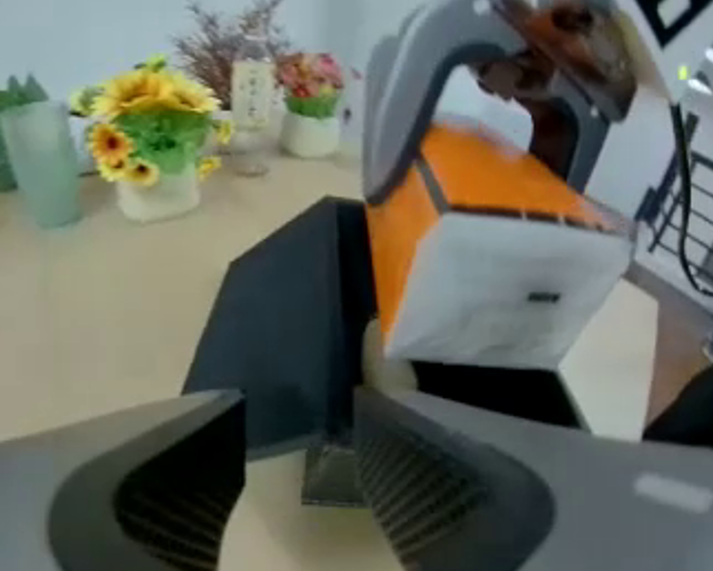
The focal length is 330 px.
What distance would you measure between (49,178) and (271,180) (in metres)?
0.309

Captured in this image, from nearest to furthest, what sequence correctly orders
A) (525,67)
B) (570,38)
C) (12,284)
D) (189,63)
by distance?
(570,38) < (525,67) < (12,284) < (189,63)

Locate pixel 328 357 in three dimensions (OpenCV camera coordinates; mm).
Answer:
(-11, 29, 135)

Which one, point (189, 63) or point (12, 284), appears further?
point (189, 63)

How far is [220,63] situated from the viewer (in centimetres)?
41.0

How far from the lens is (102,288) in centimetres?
24.8

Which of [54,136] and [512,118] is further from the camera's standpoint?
[512,118]

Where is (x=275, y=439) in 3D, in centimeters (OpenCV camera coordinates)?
(-3.1, 6.3, 12.8)

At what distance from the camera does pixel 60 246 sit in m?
0.268

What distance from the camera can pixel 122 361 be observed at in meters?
0.207

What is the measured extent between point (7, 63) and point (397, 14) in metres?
1.033

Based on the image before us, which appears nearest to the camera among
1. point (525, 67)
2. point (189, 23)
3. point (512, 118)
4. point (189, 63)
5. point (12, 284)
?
point (525, 67)

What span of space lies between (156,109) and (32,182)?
0.535 ft

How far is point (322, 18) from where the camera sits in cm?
82.0

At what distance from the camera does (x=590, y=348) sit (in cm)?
33.8

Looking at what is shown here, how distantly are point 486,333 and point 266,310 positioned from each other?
118mm

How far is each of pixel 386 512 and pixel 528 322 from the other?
89 millimetres

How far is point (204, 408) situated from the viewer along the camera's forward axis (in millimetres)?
81

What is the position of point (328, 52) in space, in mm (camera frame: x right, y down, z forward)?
(-68, -746, 912)

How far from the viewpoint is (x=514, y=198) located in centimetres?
11.5

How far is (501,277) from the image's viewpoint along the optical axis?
11.9 centimetres

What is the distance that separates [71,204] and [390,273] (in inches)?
14.72
